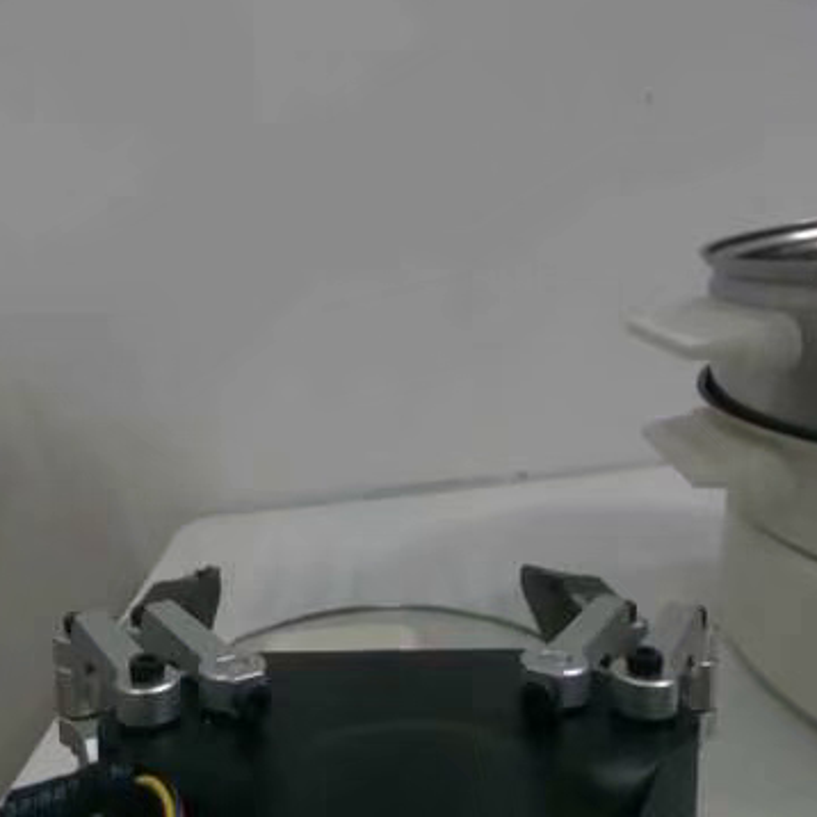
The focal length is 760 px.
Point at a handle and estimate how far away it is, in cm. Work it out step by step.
Position in the image: (704, 332)
Edge pixels: (631, 317), (800, 345)
Span in the image = √((800 - 631)² + (345 - 317)²) = 171 px
True span ≈ 7.9 cm
Distance from the camera = focal length × true span / span in the image = 760 × 7.9 / 171 = 35.1 cm
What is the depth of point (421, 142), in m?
0.645
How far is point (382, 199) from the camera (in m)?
0.661
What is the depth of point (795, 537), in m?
0.322
